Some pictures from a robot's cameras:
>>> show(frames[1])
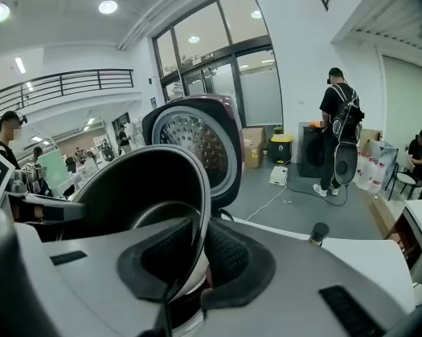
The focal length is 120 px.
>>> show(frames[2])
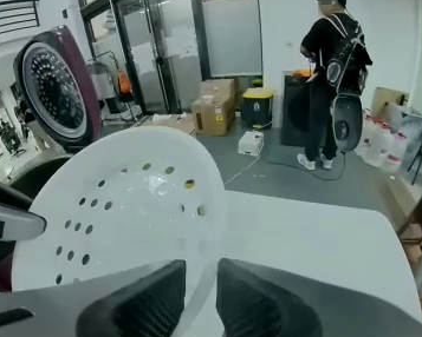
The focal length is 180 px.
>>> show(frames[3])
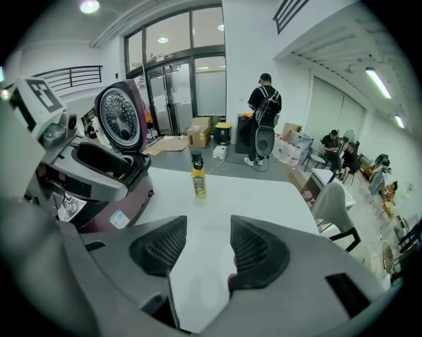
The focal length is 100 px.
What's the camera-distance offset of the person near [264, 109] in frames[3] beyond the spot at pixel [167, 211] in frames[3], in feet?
roughly 2.6 ft
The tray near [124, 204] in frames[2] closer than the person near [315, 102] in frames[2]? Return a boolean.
true
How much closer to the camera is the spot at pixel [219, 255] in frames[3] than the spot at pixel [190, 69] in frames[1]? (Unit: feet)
8.3 ft
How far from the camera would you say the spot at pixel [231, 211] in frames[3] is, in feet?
roughly 1.1 ft
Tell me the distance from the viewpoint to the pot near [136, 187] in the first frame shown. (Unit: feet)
roughly 0.6 ft
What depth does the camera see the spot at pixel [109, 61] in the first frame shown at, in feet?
roughly 7.8 ft
